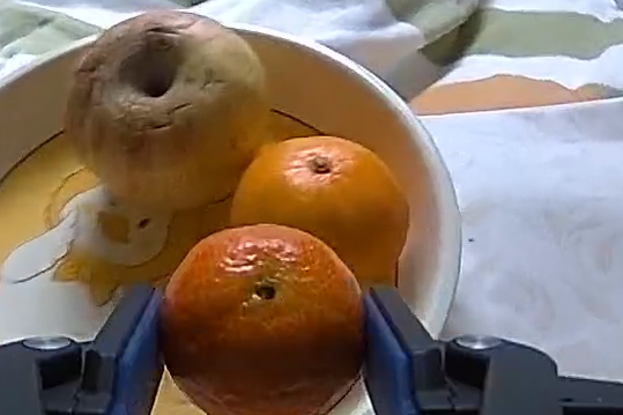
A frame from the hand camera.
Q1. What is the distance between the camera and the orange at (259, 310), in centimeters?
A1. It's about 12.6 centimeters away.

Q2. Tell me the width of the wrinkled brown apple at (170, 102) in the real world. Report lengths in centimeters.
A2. About 6.8 centimeters.

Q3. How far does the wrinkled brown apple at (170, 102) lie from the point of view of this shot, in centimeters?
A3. The wrinkled brown apple at (170, 102) sits about 28.3 centimeters away.

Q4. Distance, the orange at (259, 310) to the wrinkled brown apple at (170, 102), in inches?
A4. 6.4 inches or so.

